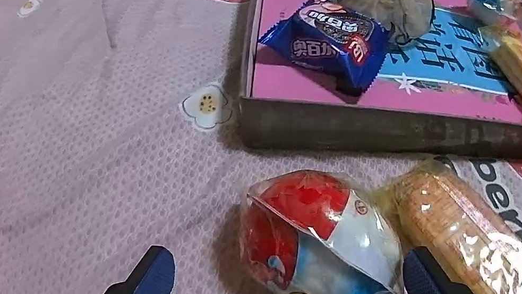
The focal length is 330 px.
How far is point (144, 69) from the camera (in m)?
0.198
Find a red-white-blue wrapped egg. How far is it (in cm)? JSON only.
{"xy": [324, 259], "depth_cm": 9.9}
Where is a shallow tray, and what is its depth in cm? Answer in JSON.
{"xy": [403, 129], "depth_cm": 17.0}
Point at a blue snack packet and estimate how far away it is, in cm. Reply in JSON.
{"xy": [329, 44], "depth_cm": 19.1}
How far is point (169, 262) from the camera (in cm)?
10.9
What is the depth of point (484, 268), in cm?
11.8
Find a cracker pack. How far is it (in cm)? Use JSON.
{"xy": [467, 238], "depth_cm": 12.7}
